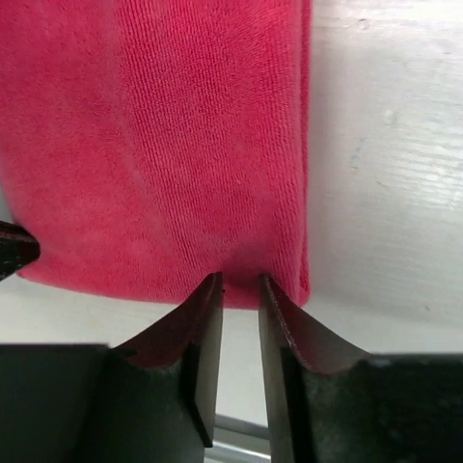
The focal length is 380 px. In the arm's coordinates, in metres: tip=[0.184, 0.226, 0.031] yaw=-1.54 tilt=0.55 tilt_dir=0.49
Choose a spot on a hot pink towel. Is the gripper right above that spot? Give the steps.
Hot pink towel: at (144, 121)
Where the gripper would land: (253, 259)
Offset right in the image ~ -0.038 m
Offset up in the image ~ 0.060 m
Image right, in the arm's axes = (cos(yaw), sin(yaw)) = (cos(-1.54), sin(-1.54)) = (0.031, -1.000)
Image up, in the arm's axes = (-sin(yaw), cos(yaw)) = (1.000, 0.031)
Move = offset right * image right + offset up * image up = -0.038 * (0.031, -1.000) + 0.060 * (1.000, 0.031) = (0.059, 0.040) m
Target = tip + move = (0.184, 0.226) + (0.059, 0.040) = (0.243, 0.266) m
Distance to move = sqrt(0.059**2 + 0.040**2) = 0.071 m
Lined up (within 0.02 m)? 0.071 >= 0.02, so no
